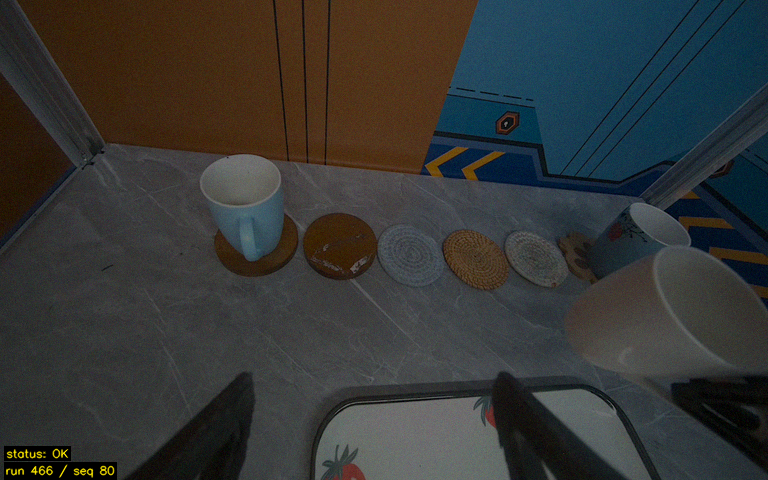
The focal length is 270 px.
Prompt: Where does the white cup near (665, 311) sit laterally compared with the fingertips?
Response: Probably 189 mm to the right.

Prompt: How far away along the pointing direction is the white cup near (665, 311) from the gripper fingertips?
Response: 70 mm ahead.

